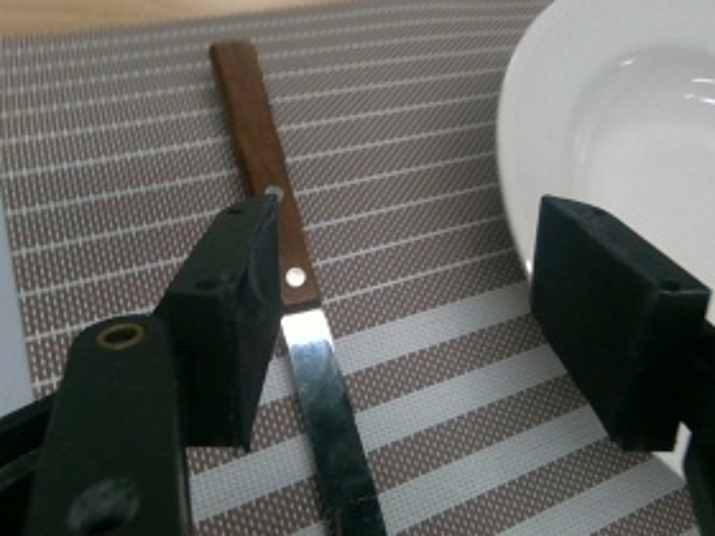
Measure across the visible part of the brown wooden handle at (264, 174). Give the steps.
Physical size ≈ 1.3 cm
Edge pixels: (244, 180), (283, 170)
Apparent size = √((283 - 244)² + (180 - 170)²) = 40 px
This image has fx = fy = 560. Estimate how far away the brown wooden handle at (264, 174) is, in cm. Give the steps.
Depth = focal length · physical size / apparent size = 560 · 1.3 / 40 = 18.2 cm
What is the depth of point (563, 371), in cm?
18.7
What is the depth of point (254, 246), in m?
0.087
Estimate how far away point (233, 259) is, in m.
0.082
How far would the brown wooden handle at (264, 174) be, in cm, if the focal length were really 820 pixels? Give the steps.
Depth = focal length · physical size / apparent size = 820 · 1.3 / 40 = 26.6 cm
